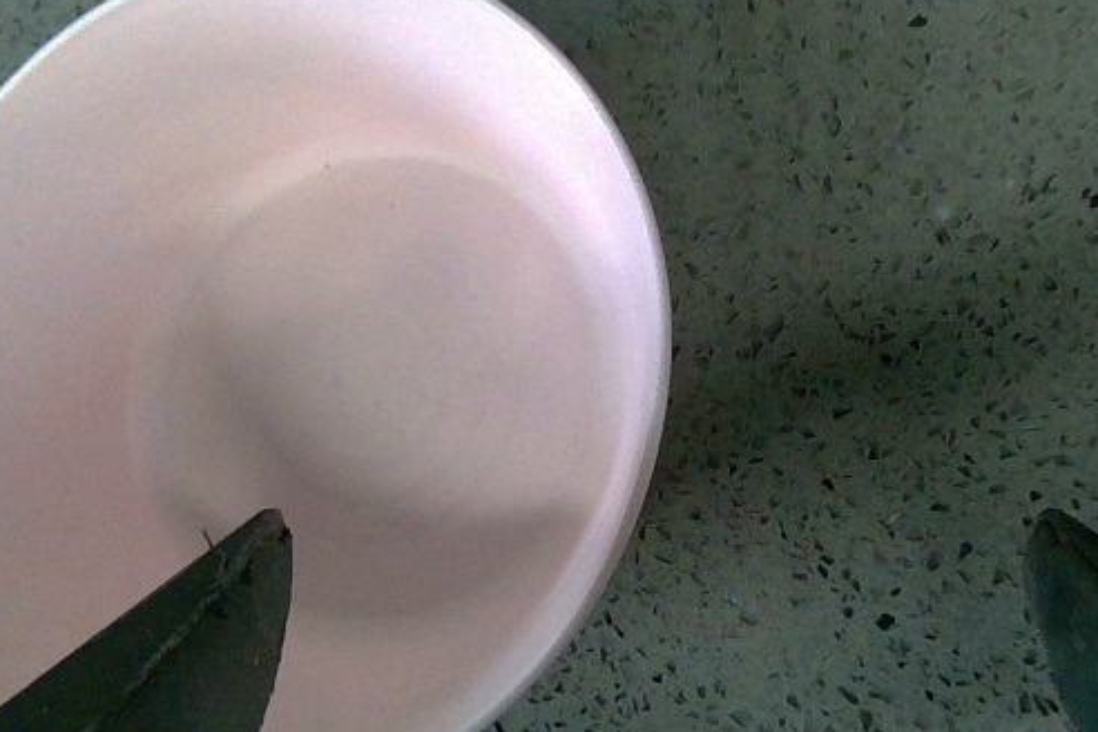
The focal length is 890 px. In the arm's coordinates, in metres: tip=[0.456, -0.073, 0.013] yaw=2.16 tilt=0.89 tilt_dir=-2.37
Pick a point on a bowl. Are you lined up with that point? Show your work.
Bowl: at (275, 351)
Spot straight below the gripper: (696, 570)
Gap right in the image ≈ -0.078 m
Gap up in the image ≈ 0.040 m
Image right, in the arm's axes = (cos(yaw), sin(yaw)) = (cos(2.16), sin(2.16)) = (-0.556, 0.831)
Image up, in the arm's axes = (-sin(yaw), cos(yaw)) = (-0.831, -0.556)
Move = gap right * image right + gap up * image up = -0.078 * (-0.556, 0.831) + 0.040 * (-0.831, -0.556) = (0.010, -0.087) m
New position = tip + move = (0.456, -0.073) + (0.010, -0.087) = (0.466, -0.160) m
Length of the move = sqrt(0.010^2 + (-0.087)^2) = 0.088 m
Lined up (within 0.02 m)? 0.088 >= 0.02, so no
